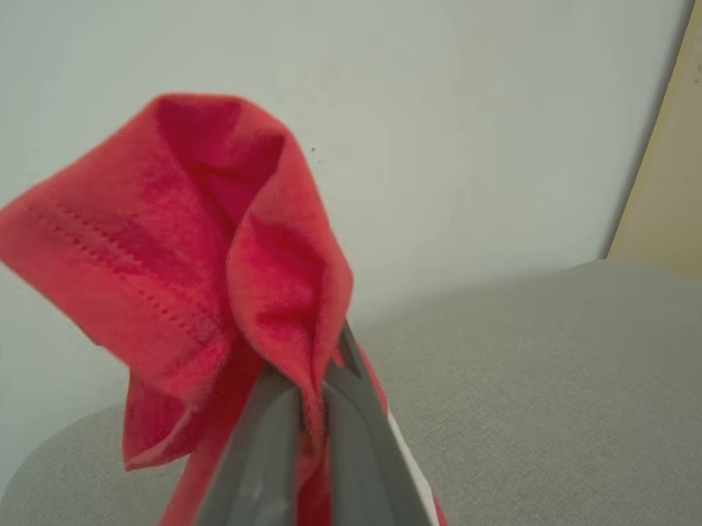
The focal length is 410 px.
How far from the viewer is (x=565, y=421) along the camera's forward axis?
0.300 meters

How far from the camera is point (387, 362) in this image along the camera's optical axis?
35.3 cm

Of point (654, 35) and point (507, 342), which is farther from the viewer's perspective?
point (654, 35)

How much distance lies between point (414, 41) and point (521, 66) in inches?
6.54

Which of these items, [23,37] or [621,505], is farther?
[23,37]

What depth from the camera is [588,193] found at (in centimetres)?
70.9

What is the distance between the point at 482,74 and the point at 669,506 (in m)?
0.479

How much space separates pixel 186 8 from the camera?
356 mm

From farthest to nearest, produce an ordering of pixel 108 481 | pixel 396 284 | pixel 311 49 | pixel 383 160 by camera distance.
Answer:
pixel 396 284, pixel 383 160, pixel 311 49, pixel 108 481

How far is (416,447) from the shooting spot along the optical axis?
0.878 ft

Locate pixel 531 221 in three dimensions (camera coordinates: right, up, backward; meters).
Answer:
(0.285, 0.065, -0.656)

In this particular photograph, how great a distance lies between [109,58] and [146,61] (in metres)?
0.029

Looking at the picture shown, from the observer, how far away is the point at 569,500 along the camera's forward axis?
240mm

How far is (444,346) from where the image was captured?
38.3cm

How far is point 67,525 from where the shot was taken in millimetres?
210

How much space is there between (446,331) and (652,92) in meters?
0.607

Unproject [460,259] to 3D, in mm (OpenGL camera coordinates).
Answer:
(166, 5, -618)
